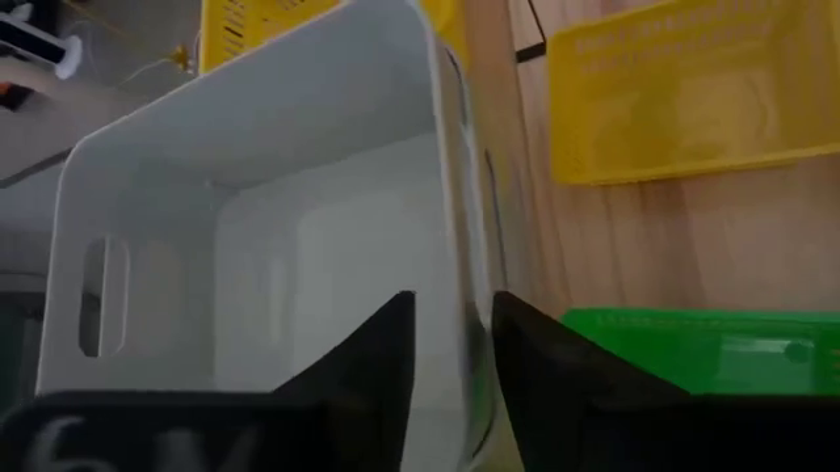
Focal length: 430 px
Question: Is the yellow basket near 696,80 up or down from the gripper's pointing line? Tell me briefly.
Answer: It's up.

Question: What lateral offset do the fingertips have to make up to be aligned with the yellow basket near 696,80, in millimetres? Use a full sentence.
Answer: The left/right gap between the gripper fingers and the yellow basket near 696,80 measures 182 millimetres to the right.

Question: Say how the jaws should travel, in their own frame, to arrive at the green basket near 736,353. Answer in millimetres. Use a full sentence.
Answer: Your fingertips get to the green basket near 736,353 if you move the hand 184 millimetres to the right, 99 millimetres down and 125 millimetres forward.

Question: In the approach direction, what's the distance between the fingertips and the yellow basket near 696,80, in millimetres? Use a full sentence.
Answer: Depth-wise, along the approach, the yellow basket near 696,80 lies in front of the fingers by 222 millimetres.

